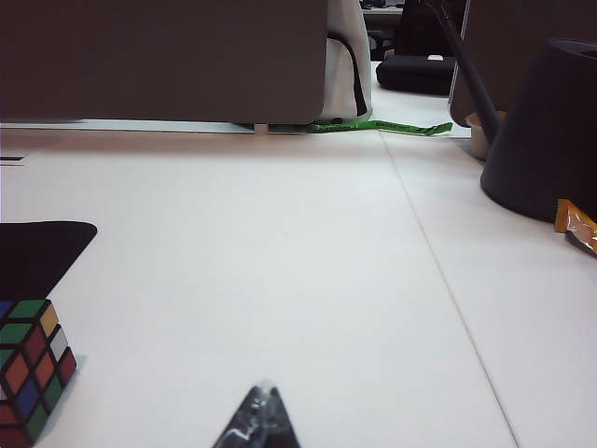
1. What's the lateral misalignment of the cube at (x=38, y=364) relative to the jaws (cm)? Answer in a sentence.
Relative to the jaws, the side-to-side position of the cube at (x=38, y=364) is 14.4 cm left.
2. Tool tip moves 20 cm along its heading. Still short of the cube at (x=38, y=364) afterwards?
No
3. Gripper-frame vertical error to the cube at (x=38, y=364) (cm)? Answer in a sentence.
The up/down offset of the cube at (x=38, y=364) from the tool axis, in the gripper's own frame, is 11.3 cm down.
